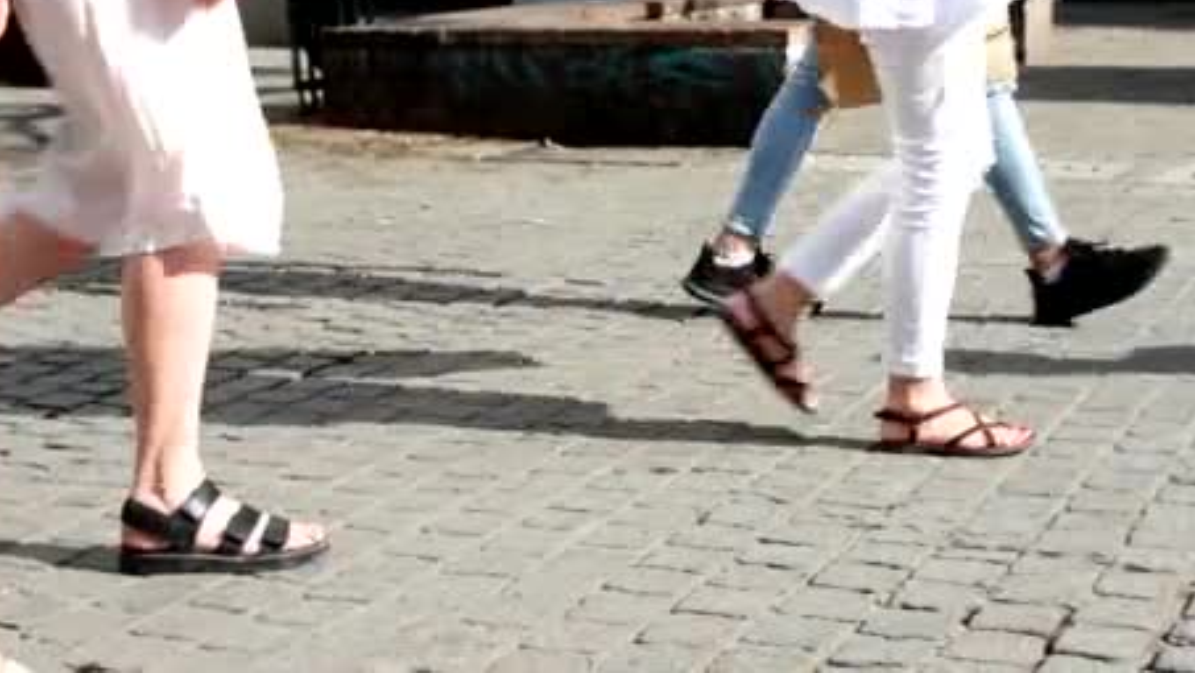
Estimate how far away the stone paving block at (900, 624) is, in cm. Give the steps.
Edge pixels: (862, 622), (952, 625)
Real size ≈ 14.1 cm
Apparent size = √((952 − 862)² + (625 − 622)²) = 90 px
Focal length ≈ 2340 px
Distance = focal length × real size ÷ apparent size = 2340 × 14.1 ÷ 90 = 366.6 cm
